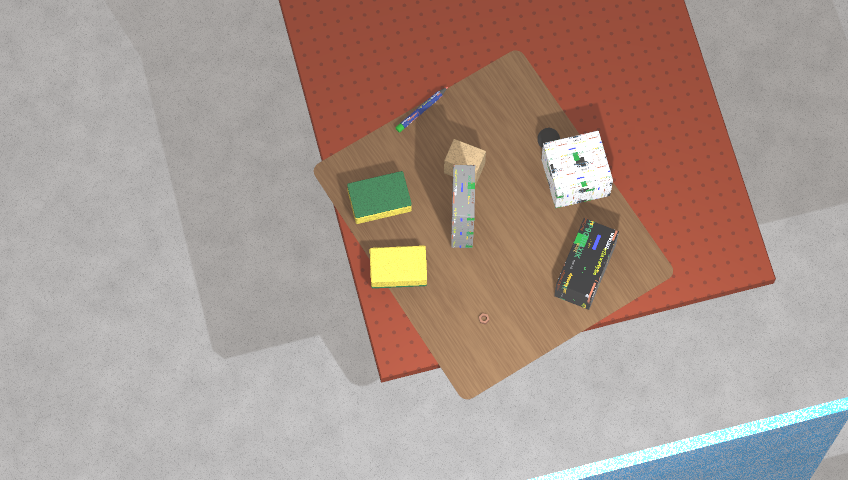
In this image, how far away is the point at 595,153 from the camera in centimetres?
420.2

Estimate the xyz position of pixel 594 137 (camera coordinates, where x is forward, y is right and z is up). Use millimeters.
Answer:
(4212, 296, 178)

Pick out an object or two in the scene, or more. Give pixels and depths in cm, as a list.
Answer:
- sponge (398, 267): 417.3 cm

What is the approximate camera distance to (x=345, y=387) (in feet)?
16.101

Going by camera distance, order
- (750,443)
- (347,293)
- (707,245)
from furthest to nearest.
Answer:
1. (347,293)
2. (707,245)
3. (750,443)

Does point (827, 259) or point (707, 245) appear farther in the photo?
point (827, 259)

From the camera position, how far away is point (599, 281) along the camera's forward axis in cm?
416.0

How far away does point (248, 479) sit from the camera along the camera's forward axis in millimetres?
4844

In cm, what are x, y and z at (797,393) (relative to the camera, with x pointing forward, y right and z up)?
(490.5, 75.5, -31.0)

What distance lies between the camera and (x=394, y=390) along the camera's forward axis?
16.095ft

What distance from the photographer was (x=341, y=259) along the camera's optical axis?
499.9cm

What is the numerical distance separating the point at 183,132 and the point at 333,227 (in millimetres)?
382

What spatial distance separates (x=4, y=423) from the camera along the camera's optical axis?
4.881m

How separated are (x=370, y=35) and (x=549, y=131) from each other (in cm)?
37.7

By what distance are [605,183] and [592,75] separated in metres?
0.244

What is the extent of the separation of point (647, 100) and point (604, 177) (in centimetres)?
21.0

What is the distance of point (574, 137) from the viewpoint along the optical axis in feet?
13.818

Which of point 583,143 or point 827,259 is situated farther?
point 827,259
